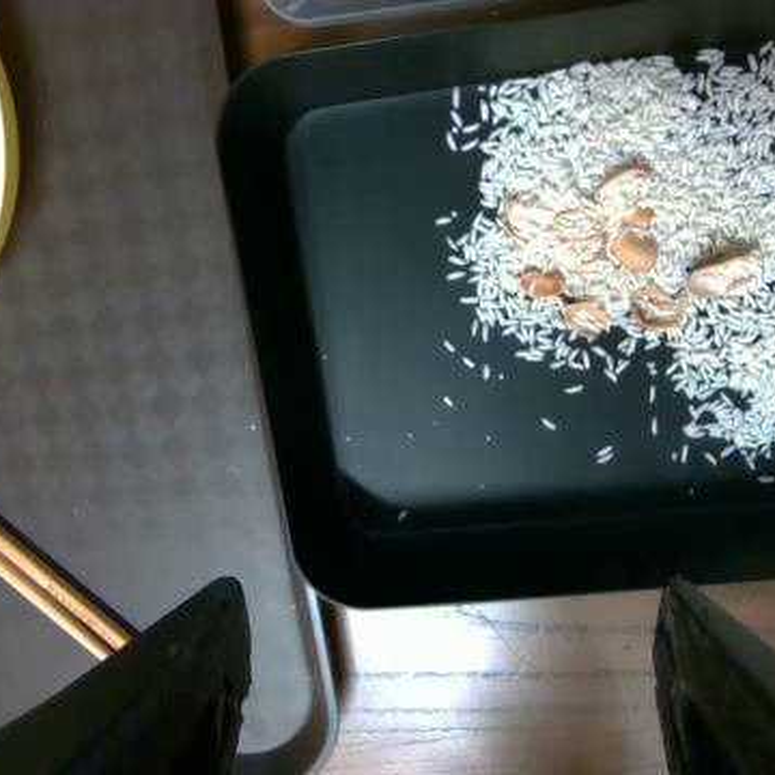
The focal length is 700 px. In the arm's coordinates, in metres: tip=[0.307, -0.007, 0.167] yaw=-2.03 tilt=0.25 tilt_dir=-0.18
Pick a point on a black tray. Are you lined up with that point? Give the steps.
Black tray: pixel (438, 515)
Where the gripper would land: (477, 389)
Gap right in the picture ~ -0.015 m
Gap up in the picture ~ -0.052 m
Picture right, in the arm's axes = (cos(yaw), sin(yaw)) = (cos(-2.03), sin(-2.03)) = (-0.443, -0.896)
Picture up, in the arm's axes = (-sin(yaw), cos(yaw)) = (0.896, -0.443)
Move = gap right * picture right + gap up * picture up = -0.015 * (-0.443, -0.896) + (-0.052) * (0.896, -0.443) = (-0.040, 0.036) m
New position = tip + move = (0.307, -0.007) + (-0.040, 0.036) = (0.267, 0.029) m
Length of the move = sqrt((-0.040)**2 + 0.036**2) = 0.054 m
Lined up (within 0.02 m)? 0.054 >= 0.02, so no
